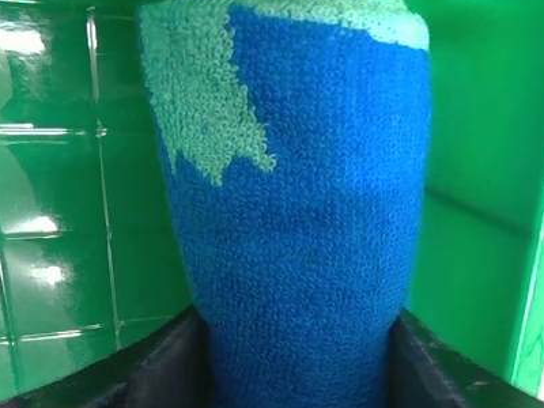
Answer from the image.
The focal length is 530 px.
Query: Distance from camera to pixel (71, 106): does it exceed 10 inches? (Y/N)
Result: N
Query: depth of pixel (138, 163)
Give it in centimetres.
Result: 14.3 centimetres
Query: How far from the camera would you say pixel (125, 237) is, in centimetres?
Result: 14.7 centimetres
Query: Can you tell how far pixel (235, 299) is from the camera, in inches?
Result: 4.3 inches
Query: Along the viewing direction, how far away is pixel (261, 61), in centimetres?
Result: 9.6 centimetres
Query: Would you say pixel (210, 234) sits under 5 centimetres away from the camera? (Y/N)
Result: N
